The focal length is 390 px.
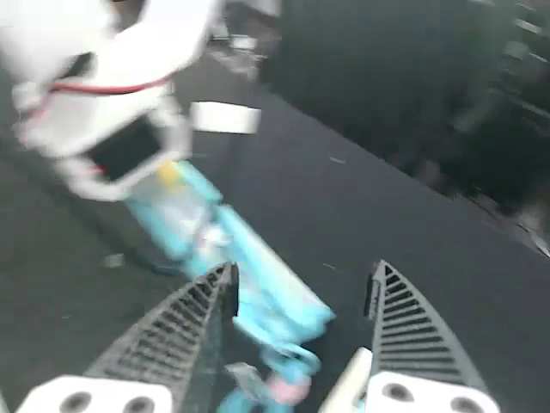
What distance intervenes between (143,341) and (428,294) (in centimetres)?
34.9

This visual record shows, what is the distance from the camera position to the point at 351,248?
0.411 metres

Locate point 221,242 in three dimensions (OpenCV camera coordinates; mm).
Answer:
(-58, 34, 369)

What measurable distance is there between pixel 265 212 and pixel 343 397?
0.199 metres

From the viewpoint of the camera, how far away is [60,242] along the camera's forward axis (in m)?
0.367

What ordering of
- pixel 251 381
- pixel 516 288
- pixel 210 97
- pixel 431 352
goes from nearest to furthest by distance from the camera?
pixel 431 352, pixel 251 381, pixel 516 288, pixel 210 97

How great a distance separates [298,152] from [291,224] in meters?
0.121

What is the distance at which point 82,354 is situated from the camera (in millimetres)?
303

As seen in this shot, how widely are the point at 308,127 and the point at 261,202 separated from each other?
0.158 m

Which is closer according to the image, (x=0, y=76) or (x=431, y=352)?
(x=431, y=352)

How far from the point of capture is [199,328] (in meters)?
0.095

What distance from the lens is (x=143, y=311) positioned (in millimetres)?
332

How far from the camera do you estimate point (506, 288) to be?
0.404 meters

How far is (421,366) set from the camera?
0.269ft

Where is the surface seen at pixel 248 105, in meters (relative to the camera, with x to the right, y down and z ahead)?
(-0.048, -0.145, 0.555)

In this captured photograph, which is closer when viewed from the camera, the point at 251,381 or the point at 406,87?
the point at 251,381

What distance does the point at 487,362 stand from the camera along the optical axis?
13.59 inches

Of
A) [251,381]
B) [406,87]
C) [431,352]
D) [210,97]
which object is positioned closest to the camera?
[431,352]

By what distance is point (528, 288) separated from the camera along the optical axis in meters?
0.408

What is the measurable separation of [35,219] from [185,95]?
26.5 cm

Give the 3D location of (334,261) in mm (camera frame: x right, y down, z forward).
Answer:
(53, 56, 396)

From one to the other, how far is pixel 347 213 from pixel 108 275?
0.836 feet
